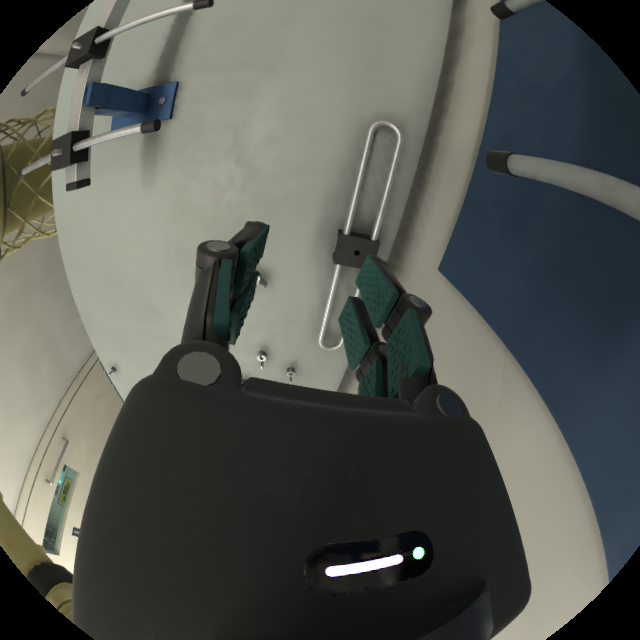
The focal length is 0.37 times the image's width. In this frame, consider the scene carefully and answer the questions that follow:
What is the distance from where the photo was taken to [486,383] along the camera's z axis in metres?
0.12

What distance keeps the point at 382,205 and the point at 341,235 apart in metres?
0.06

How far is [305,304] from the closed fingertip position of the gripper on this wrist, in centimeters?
19.2

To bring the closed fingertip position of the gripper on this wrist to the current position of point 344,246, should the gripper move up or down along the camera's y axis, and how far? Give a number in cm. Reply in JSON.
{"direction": "up", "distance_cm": 6.4}

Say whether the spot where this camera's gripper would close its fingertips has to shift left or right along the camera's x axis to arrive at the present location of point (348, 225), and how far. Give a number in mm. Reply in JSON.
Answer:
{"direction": "right", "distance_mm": 37}

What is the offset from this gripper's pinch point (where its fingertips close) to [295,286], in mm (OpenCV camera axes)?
(-25, -27, 174)

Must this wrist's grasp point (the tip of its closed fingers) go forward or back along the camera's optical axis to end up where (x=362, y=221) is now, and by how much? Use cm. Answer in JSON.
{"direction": "forward", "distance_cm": 12.6}

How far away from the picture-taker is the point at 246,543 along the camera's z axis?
1.7 centimetres

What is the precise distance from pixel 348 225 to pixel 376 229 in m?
0.03

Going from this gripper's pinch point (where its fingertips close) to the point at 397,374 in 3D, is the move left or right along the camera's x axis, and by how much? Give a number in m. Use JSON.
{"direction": "right", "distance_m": 0.033}

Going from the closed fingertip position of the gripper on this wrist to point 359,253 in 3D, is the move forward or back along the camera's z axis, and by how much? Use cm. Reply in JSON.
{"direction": "forward", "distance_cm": 12.9}

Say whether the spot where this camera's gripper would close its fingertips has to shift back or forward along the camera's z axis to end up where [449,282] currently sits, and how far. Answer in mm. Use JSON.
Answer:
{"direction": "forward", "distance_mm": 53}

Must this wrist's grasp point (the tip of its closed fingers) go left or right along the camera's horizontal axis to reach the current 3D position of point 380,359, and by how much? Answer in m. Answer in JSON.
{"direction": "right", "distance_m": 0.035}

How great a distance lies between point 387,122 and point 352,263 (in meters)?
0.16

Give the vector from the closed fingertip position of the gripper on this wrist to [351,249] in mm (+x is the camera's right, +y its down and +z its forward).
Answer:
(42, -61, 123)

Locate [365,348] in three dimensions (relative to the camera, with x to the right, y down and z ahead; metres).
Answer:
(0.023, 0.014, 0.116)

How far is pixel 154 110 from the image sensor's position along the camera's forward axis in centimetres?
14.4

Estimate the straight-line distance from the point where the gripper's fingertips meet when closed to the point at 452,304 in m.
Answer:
0.13

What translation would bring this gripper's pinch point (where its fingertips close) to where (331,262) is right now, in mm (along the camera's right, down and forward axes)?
(21, -54, 156)

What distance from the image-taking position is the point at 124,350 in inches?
14.28
